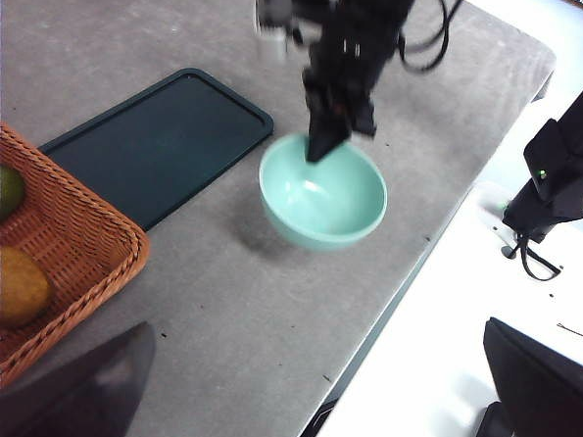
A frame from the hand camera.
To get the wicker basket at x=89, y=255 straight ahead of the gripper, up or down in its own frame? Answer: down
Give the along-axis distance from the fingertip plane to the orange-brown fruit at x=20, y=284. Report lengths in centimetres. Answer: 22.0 centimetres
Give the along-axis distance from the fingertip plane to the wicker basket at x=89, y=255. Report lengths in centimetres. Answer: 29.6 centimetres
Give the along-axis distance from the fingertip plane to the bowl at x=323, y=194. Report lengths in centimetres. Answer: 37.8 centimetres
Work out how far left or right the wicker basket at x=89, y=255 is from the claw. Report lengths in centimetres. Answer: 22.8 centimetres to the left
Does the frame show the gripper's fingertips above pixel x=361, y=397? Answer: yes
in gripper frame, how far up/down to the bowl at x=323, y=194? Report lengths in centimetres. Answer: 7.3 centimetres down
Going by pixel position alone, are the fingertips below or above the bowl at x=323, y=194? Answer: below
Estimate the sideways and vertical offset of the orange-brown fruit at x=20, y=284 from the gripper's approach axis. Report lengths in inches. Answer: 9.7 inches to the left; 4.0 inches down
